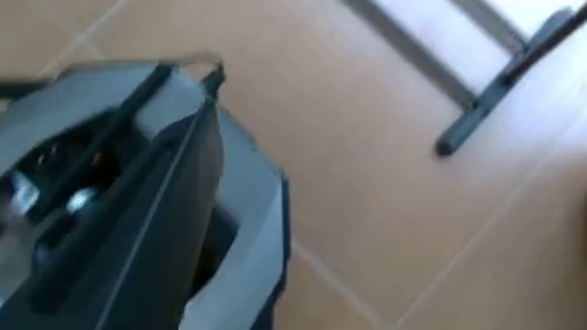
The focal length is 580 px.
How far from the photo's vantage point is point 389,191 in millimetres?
1119

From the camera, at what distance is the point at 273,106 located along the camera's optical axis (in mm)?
1158

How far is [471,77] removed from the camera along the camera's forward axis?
3.761 ft

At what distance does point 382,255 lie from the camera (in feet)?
3.613

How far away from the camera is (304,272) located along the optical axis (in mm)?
1110

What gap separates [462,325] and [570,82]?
1.789ft

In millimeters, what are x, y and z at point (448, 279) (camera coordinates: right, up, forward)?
(300, -221, 1086)

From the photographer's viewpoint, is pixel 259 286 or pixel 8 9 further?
pixel 8 9

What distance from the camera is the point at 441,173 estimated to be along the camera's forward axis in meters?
1.117

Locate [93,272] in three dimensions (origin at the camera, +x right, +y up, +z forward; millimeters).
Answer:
(-43, -24, 136)

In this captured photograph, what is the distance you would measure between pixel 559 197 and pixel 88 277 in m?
1.124

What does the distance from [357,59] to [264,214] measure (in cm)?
46.0

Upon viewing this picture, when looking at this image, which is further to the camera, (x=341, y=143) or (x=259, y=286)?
(x=341, y=143)

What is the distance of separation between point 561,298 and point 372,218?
405 millimetres

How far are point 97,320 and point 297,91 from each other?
1.052 m

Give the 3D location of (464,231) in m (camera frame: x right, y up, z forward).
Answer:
(0.337, -0.129, 1.098)

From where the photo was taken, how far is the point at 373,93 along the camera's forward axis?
1.149 meters

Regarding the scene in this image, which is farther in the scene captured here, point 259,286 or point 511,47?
point 511,47

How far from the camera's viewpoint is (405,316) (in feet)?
3.551

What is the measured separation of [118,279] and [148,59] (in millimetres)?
1101

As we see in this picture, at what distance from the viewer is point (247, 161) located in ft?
2.828
